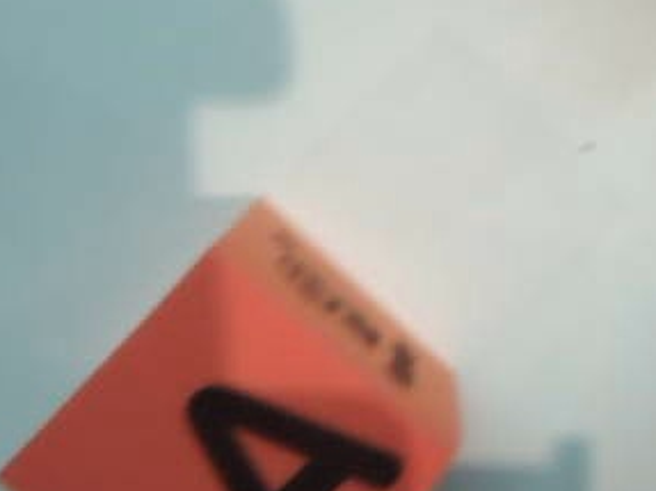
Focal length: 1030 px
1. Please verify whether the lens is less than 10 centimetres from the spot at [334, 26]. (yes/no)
no
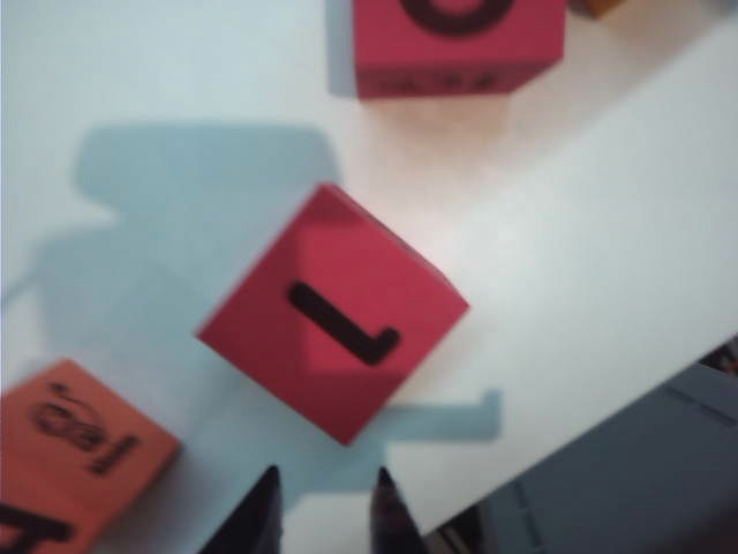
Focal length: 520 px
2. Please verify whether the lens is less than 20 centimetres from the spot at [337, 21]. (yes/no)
yes
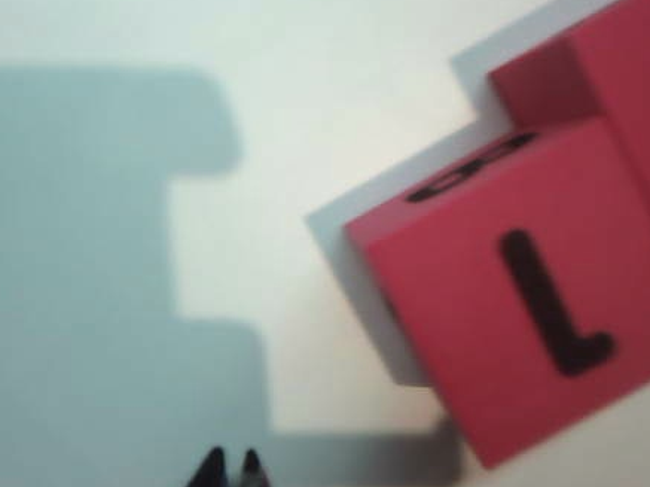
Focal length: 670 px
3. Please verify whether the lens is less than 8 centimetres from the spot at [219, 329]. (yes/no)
no
